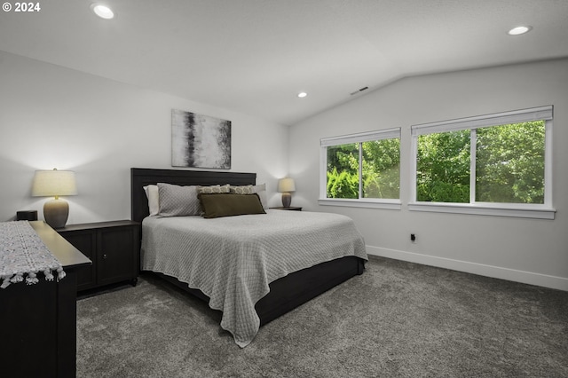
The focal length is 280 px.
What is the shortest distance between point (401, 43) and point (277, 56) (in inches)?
49.5

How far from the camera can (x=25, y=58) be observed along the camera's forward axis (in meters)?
2.60

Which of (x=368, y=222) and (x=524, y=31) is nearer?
(x=524, y=31)

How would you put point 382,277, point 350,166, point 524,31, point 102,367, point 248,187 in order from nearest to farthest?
point 102,367 < point 524,31 < point 382,277 < point 248,187 < point 350,166

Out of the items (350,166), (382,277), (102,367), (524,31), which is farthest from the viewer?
(350,166)

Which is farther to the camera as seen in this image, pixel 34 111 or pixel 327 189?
pixel 327 189

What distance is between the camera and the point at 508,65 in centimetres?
309

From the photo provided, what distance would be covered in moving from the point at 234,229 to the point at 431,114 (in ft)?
9.86

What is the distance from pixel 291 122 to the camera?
5.15 m

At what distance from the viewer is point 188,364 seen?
1628mm

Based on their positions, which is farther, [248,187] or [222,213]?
[248,187]

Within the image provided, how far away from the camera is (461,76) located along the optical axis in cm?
341

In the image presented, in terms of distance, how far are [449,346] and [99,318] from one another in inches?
99.7

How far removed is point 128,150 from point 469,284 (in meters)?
4.11

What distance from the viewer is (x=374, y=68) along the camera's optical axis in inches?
135

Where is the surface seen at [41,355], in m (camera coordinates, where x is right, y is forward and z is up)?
(-0.81, 0.93, -0.55)

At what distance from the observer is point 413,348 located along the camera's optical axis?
181 centimetres

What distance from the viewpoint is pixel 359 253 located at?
126 inches

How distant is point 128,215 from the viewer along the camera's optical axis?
10.8 ft

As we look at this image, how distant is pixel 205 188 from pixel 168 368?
2.19 metres

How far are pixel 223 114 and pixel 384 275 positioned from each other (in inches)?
124

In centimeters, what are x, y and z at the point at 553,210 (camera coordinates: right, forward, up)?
(276, 285, -22)

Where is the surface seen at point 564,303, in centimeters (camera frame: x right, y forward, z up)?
(250, 248, -102)
